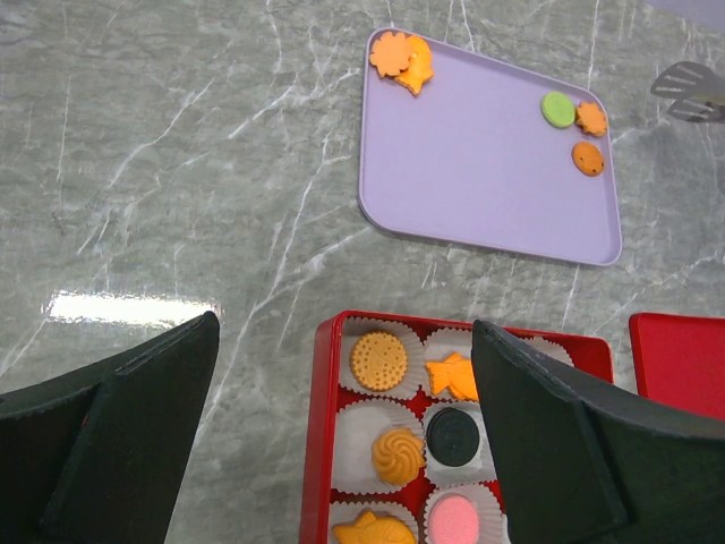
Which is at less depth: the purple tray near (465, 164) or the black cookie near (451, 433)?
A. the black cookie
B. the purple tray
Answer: A
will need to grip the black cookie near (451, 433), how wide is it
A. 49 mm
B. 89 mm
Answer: A
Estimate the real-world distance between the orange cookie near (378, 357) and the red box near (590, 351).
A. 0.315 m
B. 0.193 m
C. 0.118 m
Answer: B
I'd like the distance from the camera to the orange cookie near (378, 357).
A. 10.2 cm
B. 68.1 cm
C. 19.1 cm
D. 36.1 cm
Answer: D
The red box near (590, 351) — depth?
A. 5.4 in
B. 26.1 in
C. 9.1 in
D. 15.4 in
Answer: D
